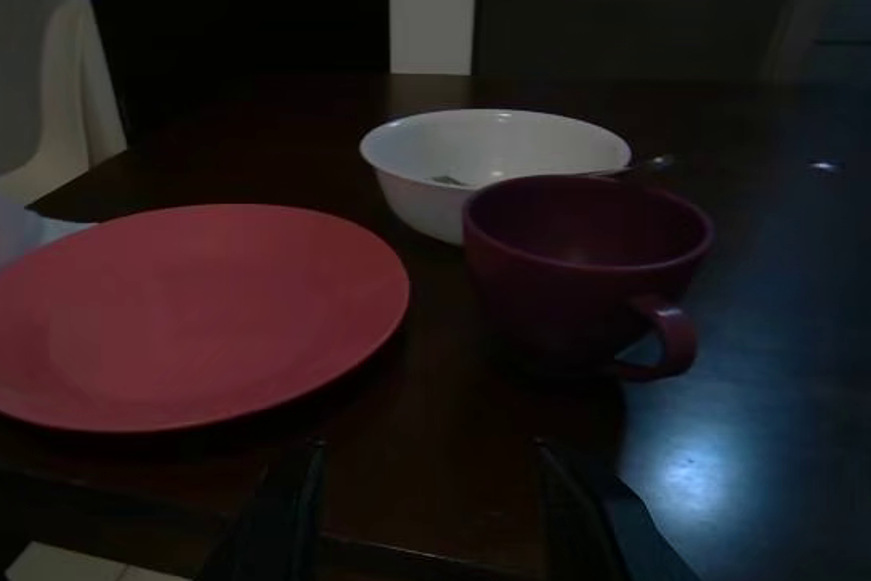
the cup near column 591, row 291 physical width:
8 cm.
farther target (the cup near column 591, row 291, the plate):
The plate.
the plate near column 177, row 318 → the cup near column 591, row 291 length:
20 cm.
